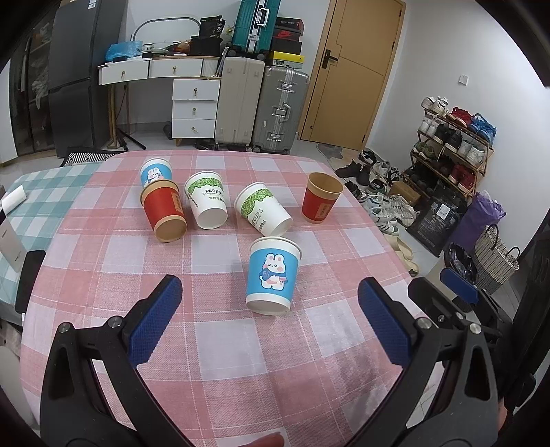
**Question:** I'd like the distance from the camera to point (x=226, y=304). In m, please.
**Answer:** 0.26

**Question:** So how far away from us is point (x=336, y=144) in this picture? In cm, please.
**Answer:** 243

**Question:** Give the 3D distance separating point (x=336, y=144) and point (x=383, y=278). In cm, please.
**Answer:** 240

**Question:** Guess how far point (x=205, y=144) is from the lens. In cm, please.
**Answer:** 160

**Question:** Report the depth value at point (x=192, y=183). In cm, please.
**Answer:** 35

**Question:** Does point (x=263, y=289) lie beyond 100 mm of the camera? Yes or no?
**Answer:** Yes.

